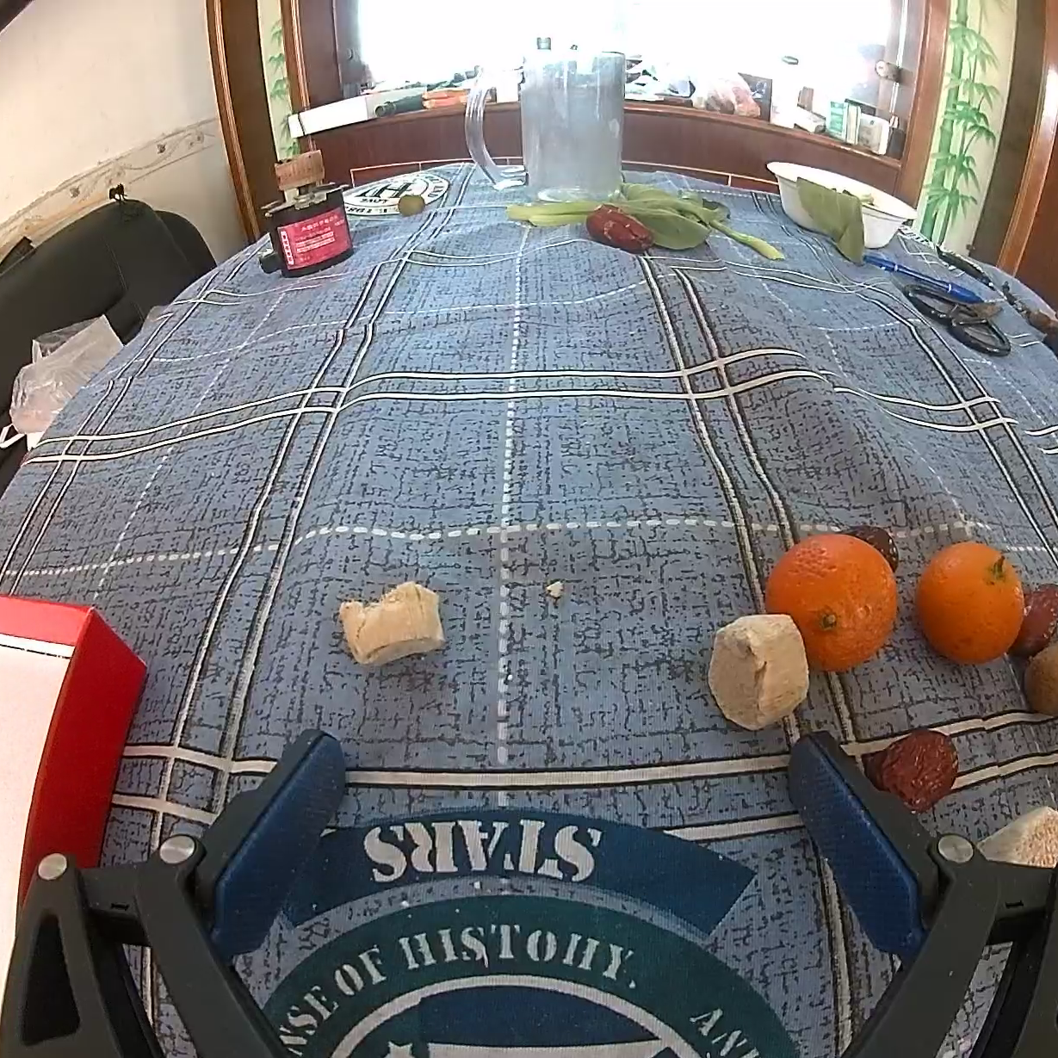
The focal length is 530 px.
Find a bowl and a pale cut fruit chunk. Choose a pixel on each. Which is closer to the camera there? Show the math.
Bowl: at (885, 215), depth ~ 31.3 cm
Pale cut fruit chunk: at (392, 627), depth ~ 11.4 cm
Depths: 11.4 < 31.3
Closer: pale cut fruit chunk
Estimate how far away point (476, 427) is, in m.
0.178
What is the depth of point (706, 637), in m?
0.129
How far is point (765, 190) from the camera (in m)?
0.670
